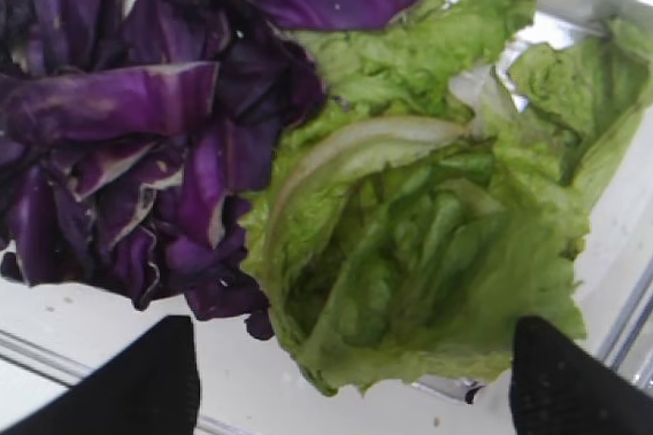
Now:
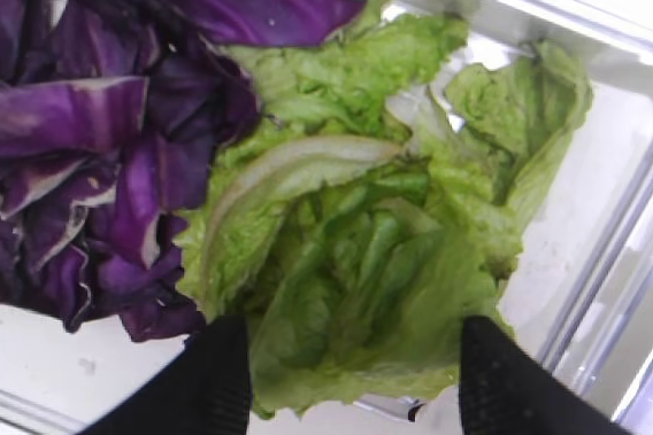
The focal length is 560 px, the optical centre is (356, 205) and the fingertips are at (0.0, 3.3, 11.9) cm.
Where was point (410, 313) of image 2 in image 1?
[480, 295]
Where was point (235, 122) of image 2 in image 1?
[300, 105]
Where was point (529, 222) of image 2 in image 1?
[596, 202]
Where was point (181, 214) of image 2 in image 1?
[246, 195]
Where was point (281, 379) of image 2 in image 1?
[344, 356]
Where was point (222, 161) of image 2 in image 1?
[287, 143]
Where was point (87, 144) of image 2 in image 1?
[160, 127]
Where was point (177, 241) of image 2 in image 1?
[242, 222]
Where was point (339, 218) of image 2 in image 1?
[402, 199]
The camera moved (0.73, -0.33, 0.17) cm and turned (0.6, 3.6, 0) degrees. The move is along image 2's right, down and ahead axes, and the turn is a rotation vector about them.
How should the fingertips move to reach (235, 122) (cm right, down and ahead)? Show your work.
Same point in image 1: (300, 105)
Lens distortion: small
Without the rotation = (300, 105) rotated by (-0.6, -3.6, 0) degrees = (264, 110)
Parallax in x = 264 - 235 = 29 px
Pixels from centre = 264 - 356 = -92 px
Depth = (focal length * move right - pixels from centre * move ahead) / parallax = (560 * 0.73 - (-92) * 0.17) / 29 = (408.8 - (-15.64)) / 29 = 424.44 / 29 = 14.6 cm
Right of the camera = (x - centre x) * depth / focal length = (235 - 356) * 14.6 / 560 = -3.2 cm
Down from the camera = (y - centre y) * depth / focal length = (122 - 205) * 14.6 / 560 = -2.2 cm
From the fingertips = (right, down, depth) - fingertips = (-3.2, -2.2, 14.6) - (0.0, 3.3, 11.9) = (-3.2, -5.5, 2.7) cm
Between the fingers? no
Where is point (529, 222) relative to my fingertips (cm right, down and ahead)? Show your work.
Same point in image 1: (596, 202)
Lens distortion: small
Without the rotation = (596, 202) rotated by (-0.6, -3.6, 0) degrees = (555, 208)
Parallax in x = 555 - 529 = 26 px
Pixels from centre = 555 - 356 = 199 px
Depth = (focal length * move right - pixels from centre * move ahead) / parallax = (560 * 0.73 - 199 * 0.17) / 26 = (408.8 - 33.83) / 26 = 374.97 / 26 = 14.4 cm
Right of the camera = (x - centre x) * depth / focal length = (529 - 356) * 14.4 / 560 = 4.4 cm
Down from the camera = (y - centre y) * depth / focal length = (222 - 205) * 14.4 / 560 = 0.4 cm
From the fingertips = (right, down, depth) - fingertips = (4.4, 0.4, 14.4) - (0.0, 3.3, 11.9) = (4.4, -2.9, 2.5) cm
Between the fingers? no
